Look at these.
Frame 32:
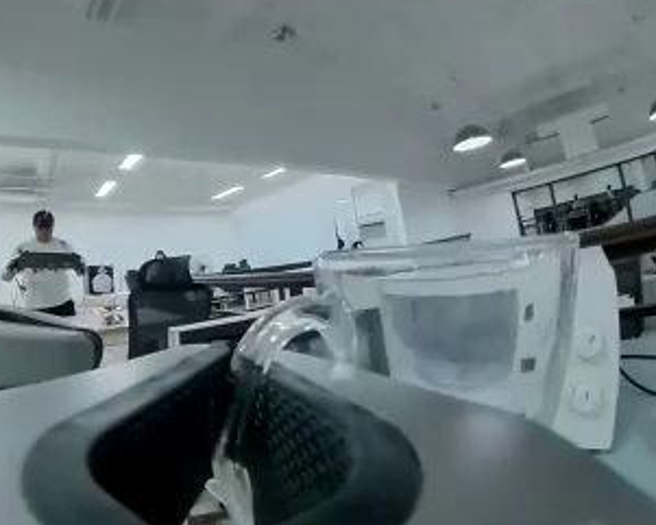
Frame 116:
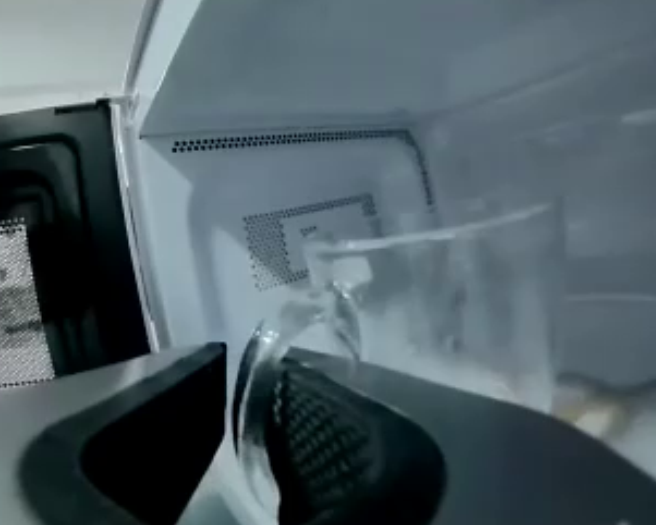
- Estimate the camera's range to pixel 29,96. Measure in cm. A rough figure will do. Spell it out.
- one hundred fifty-two centimetres
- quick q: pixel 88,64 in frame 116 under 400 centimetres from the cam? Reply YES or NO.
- YES
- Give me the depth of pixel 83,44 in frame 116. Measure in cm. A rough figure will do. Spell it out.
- one hundred sixty-six centimetres
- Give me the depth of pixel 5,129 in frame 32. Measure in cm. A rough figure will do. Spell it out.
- one hundred fifty-six centimetres
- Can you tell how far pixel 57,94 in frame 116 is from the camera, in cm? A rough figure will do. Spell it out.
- one hundred sixty-five centimetres
